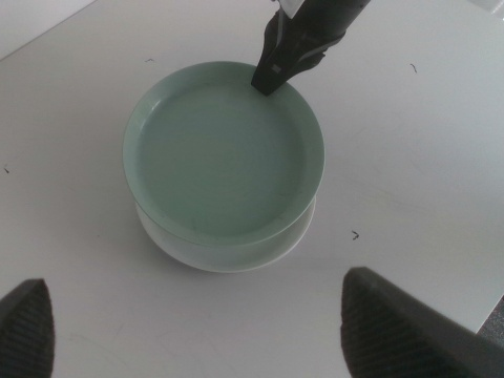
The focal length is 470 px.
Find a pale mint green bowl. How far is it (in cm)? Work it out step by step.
Location: (223, 158)
Edges: (196, 268), (245, 63)
Size in pixels = sqrt((245 - 196)**2 + (268 - 63)**2) = 211 px
Actual size ~ 20.1 cm
Distance = focal length * actual size / size in pixels = 470 * 20.1 / 211 = 44.8 cm
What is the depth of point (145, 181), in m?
0.431
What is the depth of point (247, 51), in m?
0.649
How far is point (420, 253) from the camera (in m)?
0.474
